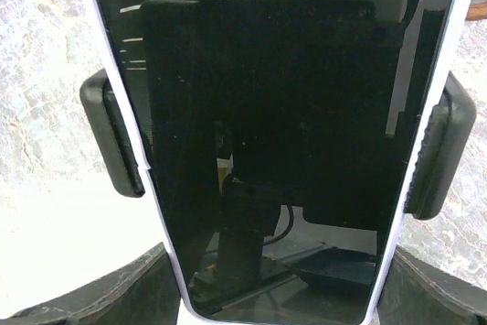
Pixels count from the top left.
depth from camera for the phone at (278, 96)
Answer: 0.087 m.
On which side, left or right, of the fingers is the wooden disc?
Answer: Right.
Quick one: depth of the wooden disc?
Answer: 0.346 m.
